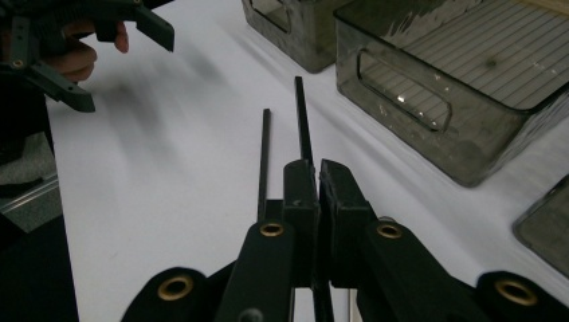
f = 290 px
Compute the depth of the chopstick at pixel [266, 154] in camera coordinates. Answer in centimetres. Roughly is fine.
Around 25 cm.
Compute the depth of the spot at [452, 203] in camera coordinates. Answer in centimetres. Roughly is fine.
Around 20 cm.
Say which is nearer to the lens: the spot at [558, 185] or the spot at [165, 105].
The spot at [558, 185].
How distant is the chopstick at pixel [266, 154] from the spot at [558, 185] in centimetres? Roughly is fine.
Around 19 cm.
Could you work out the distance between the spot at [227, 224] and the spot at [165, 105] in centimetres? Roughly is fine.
Around 17 cm.
